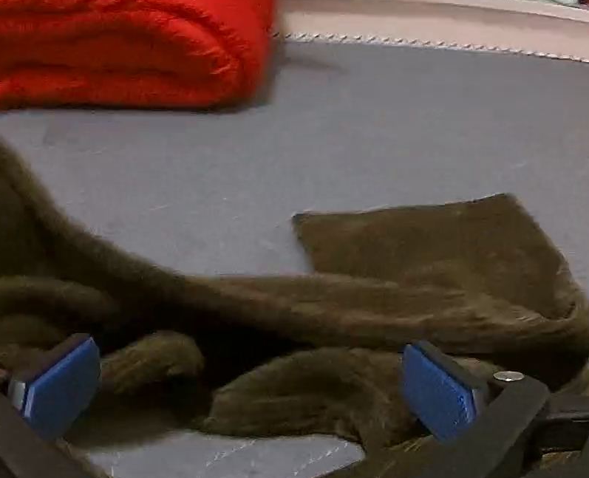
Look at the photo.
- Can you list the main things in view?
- A crumpled brown cloth, a folded red padded item, a grey surface with a pale edge, and two gripper fingers with blue pads.
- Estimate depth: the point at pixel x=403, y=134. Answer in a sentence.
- In this image, the depth of the point at pixel x=403, y=134 is roughly 787 mm.
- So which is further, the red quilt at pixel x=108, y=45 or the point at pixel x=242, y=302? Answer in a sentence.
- Comparing how far the red quilt at pixel x=108, y=45 and the point at pixel x=242, y=302 are from the camera, the farther is the red quilt.
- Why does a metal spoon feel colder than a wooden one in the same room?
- Metal conducts heat away from your hand faster than wood does, even though both are at the same temperature.
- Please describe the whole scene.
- A rumpled, dark brown piece of fabric lies across a grey surface, with one flat corner spread out on the right. Two dark gripper fingers with blue pads reach in from the bottom corners. A folded, puffy red item sits at the top left, and a pale strip runs along the far edge.
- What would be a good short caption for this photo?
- Gripper over crumpled brown cloth
